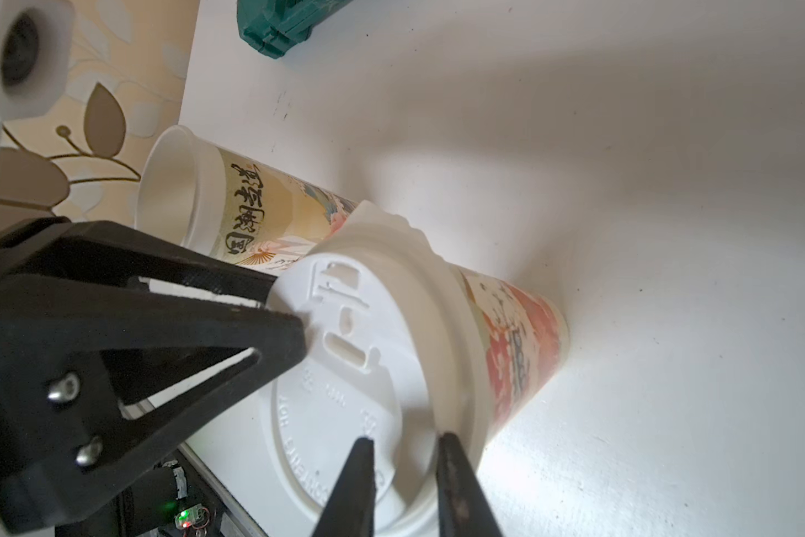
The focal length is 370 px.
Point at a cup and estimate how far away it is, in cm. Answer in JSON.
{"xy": [432, 346], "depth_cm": 10.2}
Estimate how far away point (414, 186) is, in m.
0.33
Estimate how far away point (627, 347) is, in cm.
22.3
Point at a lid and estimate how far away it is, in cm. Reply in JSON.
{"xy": [355, 390], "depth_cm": 11.3}
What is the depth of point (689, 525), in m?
0.20
